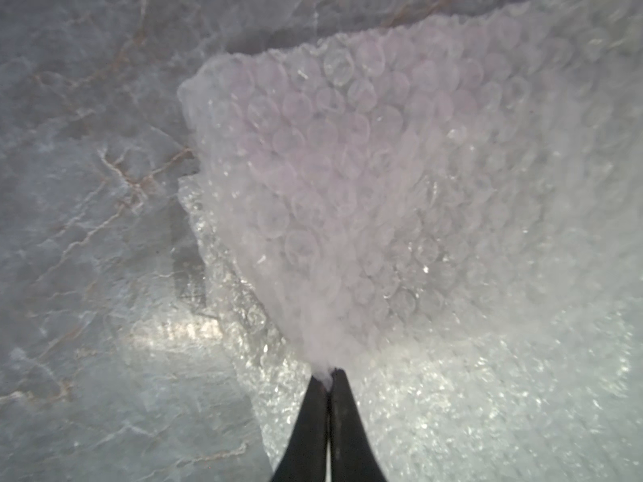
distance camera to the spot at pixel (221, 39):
4 in.
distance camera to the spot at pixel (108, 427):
5 in.
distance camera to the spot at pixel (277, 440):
5 in.
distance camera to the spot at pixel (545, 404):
5 in.
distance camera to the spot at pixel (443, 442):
5 in.
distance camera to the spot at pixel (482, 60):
3 in.
